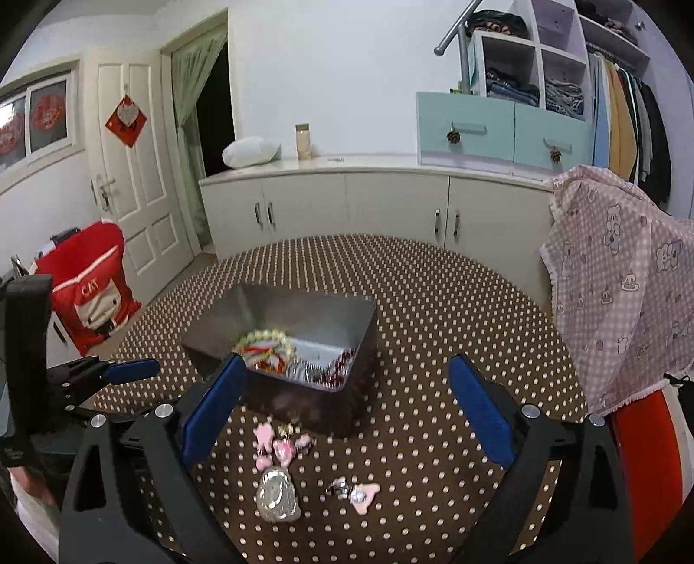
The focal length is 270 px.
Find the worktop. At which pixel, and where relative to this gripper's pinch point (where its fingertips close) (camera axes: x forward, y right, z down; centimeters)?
(434, 304), offset (18.3, 10.6, -1.1)

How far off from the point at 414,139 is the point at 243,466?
54.73 inches

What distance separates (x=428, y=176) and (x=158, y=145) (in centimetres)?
204.7

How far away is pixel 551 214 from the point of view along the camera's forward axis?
2.422 feet

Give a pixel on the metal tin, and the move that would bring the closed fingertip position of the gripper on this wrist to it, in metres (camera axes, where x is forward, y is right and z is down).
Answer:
(304, 313), offset (0.120, -0.040, -0.008)

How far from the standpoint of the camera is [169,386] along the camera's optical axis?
0.217m

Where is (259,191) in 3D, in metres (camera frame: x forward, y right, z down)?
(1.071, -0.373, -0.393)

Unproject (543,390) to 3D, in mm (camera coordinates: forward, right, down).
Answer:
(184, 182, 100)

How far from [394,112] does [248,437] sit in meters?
1.395

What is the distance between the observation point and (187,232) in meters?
2.092

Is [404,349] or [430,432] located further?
[404,349]

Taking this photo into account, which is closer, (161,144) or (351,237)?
(351,237)

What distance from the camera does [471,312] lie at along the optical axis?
293mm

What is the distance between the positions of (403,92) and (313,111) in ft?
1.621

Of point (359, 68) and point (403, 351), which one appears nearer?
point (403, 351)

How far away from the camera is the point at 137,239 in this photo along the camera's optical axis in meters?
1.483

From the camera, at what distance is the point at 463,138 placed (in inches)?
31.77

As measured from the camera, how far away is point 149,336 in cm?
28.4

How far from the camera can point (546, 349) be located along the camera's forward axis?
0.724 feet
